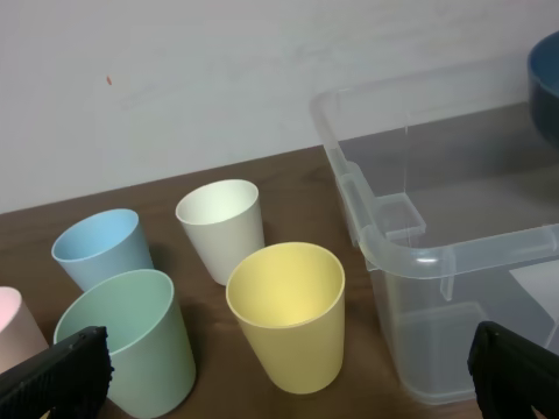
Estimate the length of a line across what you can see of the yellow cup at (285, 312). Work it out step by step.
Real size ≈ 9.9 cm
Endpoints: (285, 243), (285, 390)
Apparent size = 390 - 243 = 147 px
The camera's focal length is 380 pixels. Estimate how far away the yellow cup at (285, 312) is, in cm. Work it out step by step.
Depth = focal length * real size / apparent size = 380 * 9.9 / 147 = 25.6 cm
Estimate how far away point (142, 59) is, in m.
0.521
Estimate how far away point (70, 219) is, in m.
0.555
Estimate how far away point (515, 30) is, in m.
0.537
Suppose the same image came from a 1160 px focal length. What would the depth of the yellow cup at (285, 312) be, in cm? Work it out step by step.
Depth = focal length * real size / apparent size = 1160 * 9.9 / 147 = 78.1 cm
